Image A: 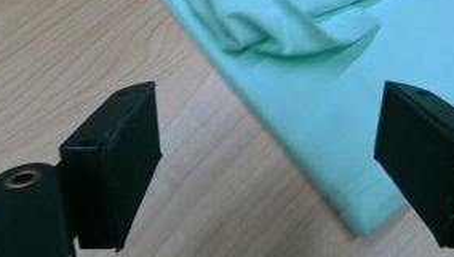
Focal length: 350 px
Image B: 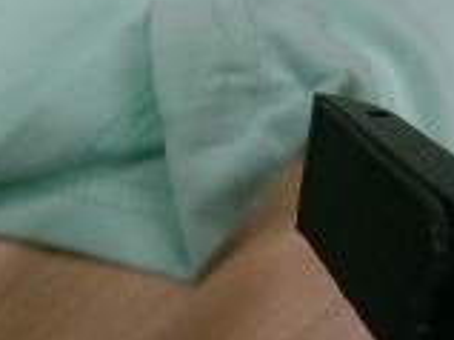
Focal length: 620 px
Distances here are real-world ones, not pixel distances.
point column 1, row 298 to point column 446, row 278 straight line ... 76 mm.
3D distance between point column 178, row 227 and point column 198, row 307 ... 15 mm.
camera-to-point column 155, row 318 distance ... 117 mm.
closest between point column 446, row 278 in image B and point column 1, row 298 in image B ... Point column 446, row 278 in image B.
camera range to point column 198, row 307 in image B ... 119 mm.
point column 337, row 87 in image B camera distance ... 111 mm.
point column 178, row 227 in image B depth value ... 120 mm.
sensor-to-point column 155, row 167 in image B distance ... 111 mm.
